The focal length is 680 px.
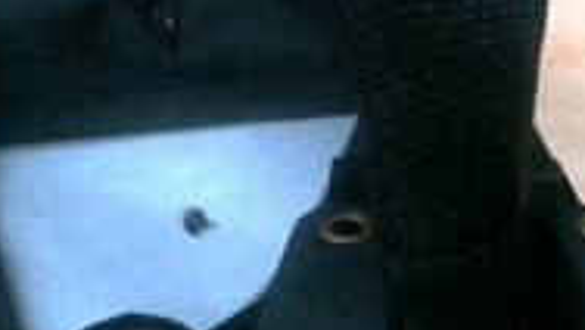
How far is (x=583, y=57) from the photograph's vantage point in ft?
0.91

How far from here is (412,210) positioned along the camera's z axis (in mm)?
68

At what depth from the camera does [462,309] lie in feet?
0.23

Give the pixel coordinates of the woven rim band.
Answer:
[443,126]

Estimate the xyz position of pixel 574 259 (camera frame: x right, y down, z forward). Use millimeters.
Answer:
(29, 10, 68)

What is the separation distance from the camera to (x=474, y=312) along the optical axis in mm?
70

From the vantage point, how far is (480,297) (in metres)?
0.07

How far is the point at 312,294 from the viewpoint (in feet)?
0.23

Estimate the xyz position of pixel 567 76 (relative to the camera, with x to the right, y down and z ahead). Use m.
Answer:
(0.117, -0.037, 0.273)

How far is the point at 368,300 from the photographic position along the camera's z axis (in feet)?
0.22

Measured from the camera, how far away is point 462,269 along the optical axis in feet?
0.23
